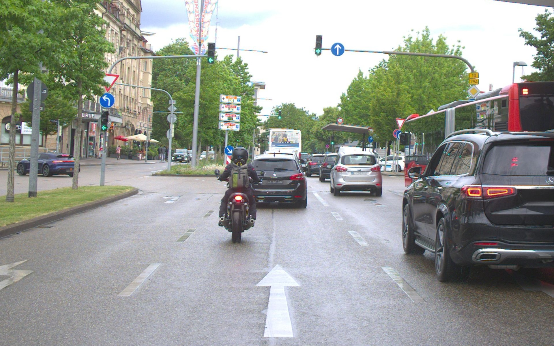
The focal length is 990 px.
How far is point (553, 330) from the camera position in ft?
29.1

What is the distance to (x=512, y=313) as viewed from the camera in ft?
33.1

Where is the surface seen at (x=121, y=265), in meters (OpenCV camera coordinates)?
(-2.05, 1.28, 13.16)

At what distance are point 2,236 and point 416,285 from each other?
7.61 meters

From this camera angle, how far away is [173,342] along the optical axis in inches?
318

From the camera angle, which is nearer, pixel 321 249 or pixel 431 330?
pixel 431 330

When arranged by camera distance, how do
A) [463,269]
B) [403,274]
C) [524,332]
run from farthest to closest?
[403,274], [463,269], [524,332]

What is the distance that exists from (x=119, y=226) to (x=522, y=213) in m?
10.8

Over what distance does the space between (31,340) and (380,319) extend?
3.23 metres

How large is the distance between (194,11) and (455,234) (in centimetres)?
5247

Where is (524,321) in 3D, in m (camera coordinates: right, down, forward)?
(2.43, 1.46, 9.61)

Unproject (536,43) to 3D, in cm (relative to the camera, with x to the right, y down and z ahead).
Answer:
(1473, -704, 5575)

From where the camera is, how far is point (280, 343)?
26.5 feet

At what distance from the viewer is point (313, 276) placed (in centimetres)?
1225

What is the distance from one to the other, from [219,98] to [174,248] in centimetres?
4951

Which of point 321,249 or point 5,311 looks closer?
point 5,311

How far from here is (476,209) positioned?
34.8 ft

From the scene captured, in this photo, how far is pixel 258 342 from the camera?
8.10 meters

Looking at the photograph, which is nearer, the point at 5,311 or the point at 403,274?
the point at 5,311

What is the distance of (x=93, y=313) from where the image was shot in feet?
30.8

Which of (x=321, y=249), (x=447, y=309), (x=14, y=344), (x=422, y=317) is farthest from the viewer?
(x=321, y=249)

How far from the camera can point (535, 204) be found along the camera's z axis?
34.0 feet

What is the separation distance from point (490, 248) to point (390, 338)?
2.45 m
